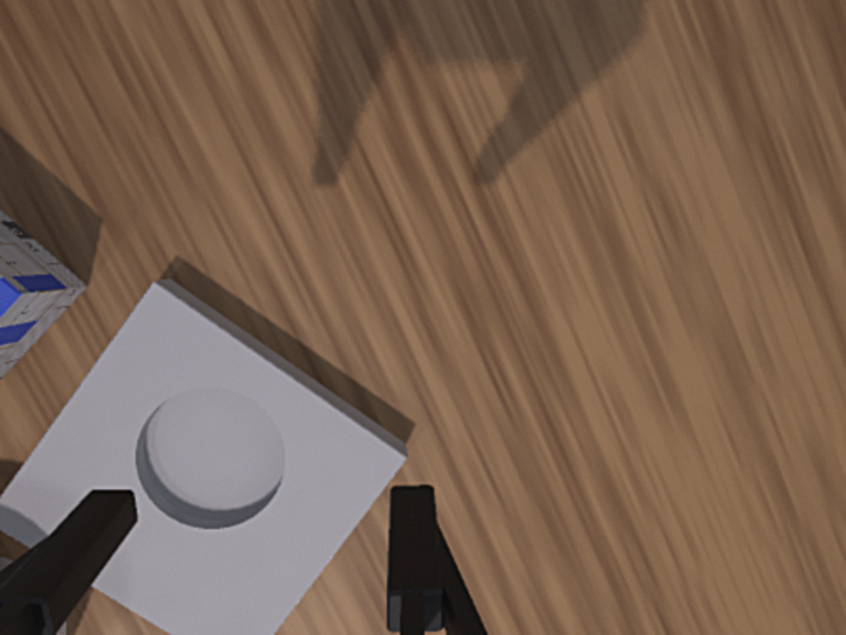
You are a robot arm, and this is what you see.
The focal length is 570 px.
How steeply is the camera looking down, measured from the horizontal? 83°.
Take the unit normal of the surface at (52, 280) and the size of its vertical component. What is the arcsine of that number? 0°.
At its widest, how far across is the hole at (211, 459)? 5.2 cm.
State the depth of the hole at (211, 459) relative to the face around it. 0.7 cm.
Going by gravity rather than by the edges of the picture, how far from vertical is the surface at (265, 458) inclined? 90°.
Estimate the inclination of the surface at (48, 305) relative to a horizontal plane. 90°.
